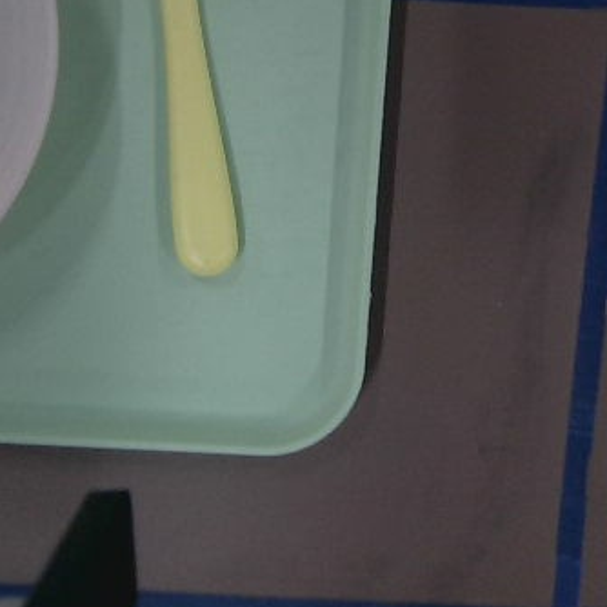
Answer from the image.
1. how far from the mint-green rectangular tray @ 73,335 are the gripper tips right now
173mm
